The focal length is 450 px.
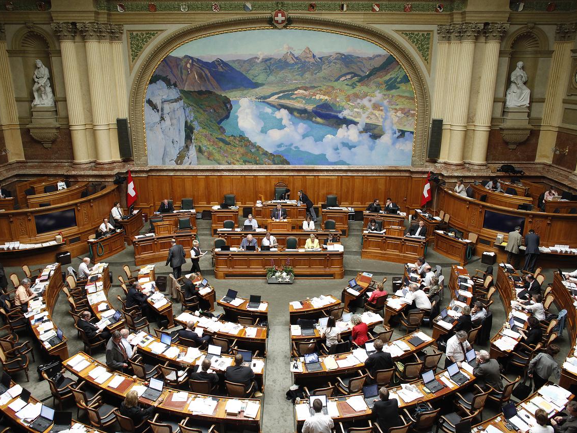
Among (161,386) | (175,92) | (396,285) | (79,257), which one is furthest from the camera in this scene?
(175,92)

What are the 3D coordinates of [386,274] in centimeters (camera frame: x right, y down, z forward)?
(334, 195, 1540)

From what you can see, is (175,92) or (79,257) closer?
(79,257)

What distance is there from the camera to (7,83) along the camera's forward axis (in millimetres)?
18272

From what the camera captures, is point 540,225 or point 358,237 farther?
point 358,237

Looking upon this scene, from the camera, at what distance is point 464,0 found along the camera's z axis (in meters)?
17.7

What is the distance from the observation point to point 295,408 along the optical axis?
838 centimetres

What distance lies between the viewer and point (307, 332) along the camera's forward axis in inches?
422

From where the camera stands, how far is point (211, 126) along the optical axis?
783 inches

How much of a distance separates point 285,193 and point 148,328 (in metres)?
9.55

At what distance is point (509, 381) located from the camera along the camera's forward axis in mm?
10009

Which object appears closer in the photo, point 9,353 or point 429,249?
point 9,353

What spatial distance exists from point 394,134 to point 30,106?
15556mm

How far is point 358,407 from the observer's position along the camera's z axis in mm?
8264

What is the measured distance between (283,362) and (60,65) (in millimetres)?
15344

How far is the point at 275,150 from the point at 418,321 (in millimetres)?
11029

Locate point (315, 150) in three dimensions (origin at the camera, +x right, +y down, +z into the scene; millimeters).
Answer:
(1225, -2976, 20335)

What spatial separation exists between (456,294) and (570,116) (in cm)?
1057

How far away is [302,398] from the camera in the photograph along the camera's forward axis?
9.41 meters

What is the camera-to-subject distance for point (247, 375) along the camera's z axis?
29.0ft

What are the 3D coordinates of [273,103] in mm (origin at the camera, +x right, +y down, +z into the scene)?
(-664, -4953, 19757)

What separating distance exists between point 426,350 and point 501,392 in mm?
2440

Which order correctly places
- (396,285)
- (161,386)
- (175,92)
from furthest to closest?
1. (175,92)
2. (396,285)
3. (161,386)
